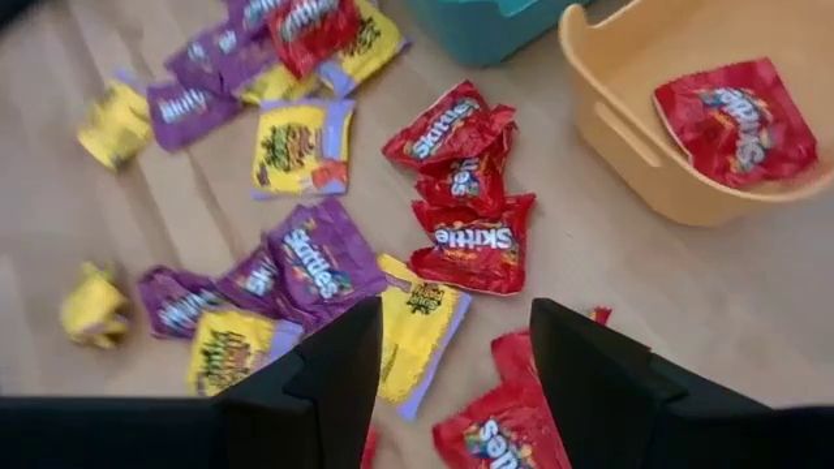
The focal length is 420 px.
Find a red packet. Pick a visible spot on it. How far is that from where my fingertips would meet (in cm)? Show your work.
Where the fingertips would meet: pixel (457, 309), depth ≈ 10.9 cm
Red packet: pixel (738, 116), depth ≈ 24.1 cm
Ahead = object depth − fingertip depth = 24.1 − 10.9 = 13.2 cm
Right of the fingertips ≈ 17.5 cm
Down from the fingertips ≈ -8.9 cm
Distance = √(ahead² + right² + down²) = √(13.2² + 17.5² + (-8.9)²) = 23.7 cm
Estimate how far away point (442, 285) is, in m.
0.260
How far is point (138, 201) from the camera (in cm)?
35.7
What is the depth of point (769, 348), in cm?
22.0
